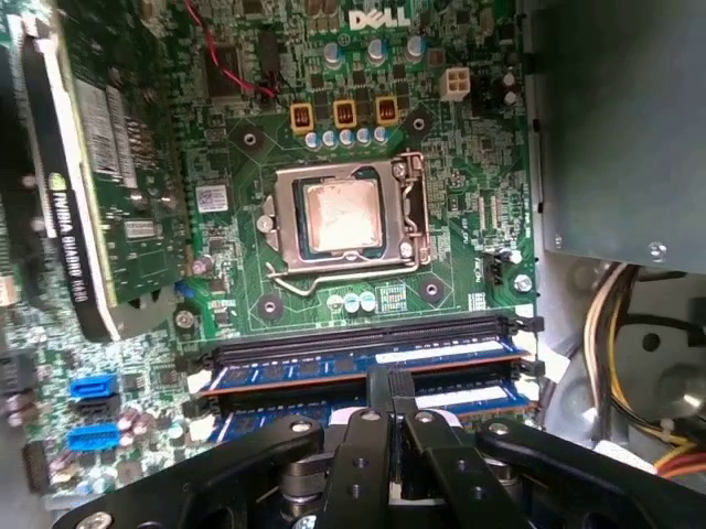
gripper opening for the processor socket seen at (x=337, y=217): 5.1 cm.
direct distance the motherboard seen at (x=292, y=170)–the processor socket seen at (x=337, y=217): 2.8 cm.
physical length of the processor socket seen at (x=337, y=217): 7.3 cm.
